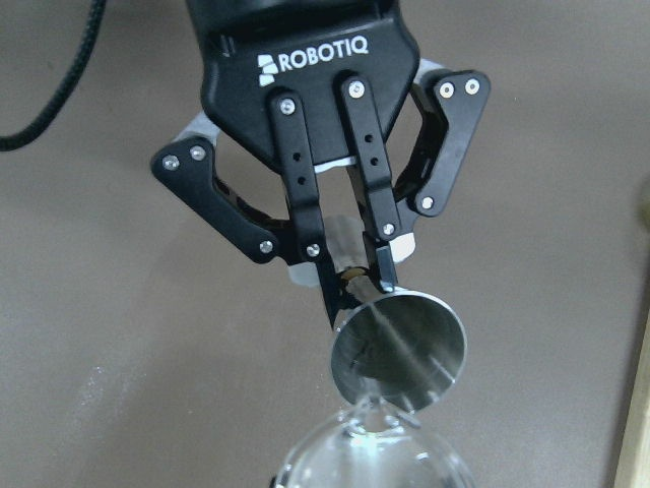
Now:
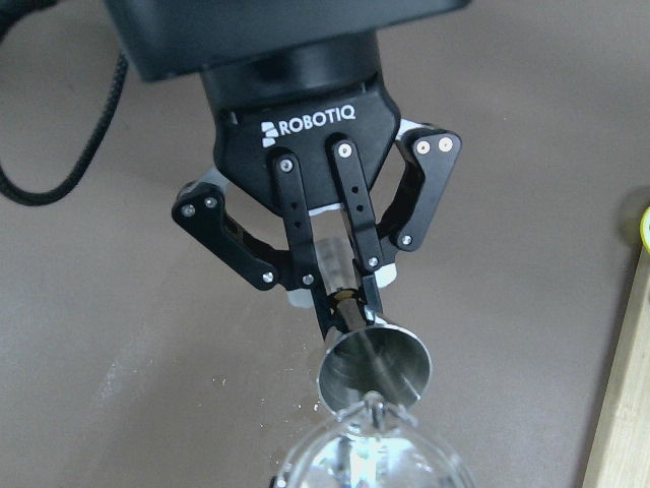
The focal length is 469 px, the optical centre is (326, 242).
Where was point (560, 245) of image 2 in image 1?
[578, 232]
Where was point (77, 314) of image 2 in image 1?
[53, 312]
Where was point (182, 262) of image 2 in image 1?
[170, 254]
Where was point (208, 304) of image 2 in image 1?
[200, 299]
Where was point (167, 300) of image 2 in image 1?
[153, 295]
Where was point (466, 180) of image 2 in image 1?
[478, 163]
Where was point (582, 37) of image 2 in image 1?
[594, 13]
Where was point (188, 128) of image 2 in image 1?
[177, 108]
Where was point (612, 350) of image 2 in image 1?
[638, 344]
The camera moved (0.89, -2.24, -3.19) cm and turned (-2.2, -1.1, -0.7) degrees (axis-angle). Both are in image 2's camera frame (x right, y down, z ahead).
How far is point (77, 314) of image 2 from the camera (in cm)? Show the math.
Same point in image 1: (53, 312)
Lens distortion: small
With the camera's turn undone = (53, 312) rotated by (2.2, 1.1, 0.7) degrees = (65, 290)
Shift in y = 290 - 314 = -24 px
Pixels from centre = 290 - 242 = 48 px
Depth = (focal length × move down - pixels from centre × move ahead) / shift = (469 × (-2.24) - 48 × (-3.19)) / (-24) = (-1050.56 - (-153.12)) / (-24) = -897.44 / (-24) = 37.4 cm
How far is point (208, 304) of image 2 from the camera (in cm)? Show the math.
Same point in image 1: (200, 299)
Lens distortion: small
With the camera's turn undone = (200, 299) rotated by (2.2, 1.1, 0.7) degrees = (209, 279)
Shift in y = 279 - 304 = -25 px
Pixels from centre = 279 - 242 = 37 px
Depth = (focal length × move down - pixels from centre × move ahead) / shift = (469 × (-2.24) - 37 × (-3.19)) / (-25) = (-1050.56 - (-118.03)) / (-25) = -932.53 / (-25) = 37.3 cm
